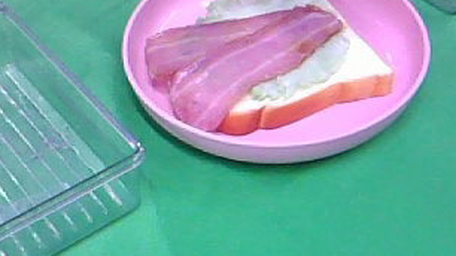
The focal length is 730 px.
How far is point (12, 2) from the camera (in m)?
0.600
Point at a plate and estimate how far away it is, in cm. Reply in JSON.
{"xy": [382, 14], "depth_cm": 54.2}
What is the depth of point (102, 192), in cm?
43.1
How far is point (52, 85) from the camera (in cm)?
50.5
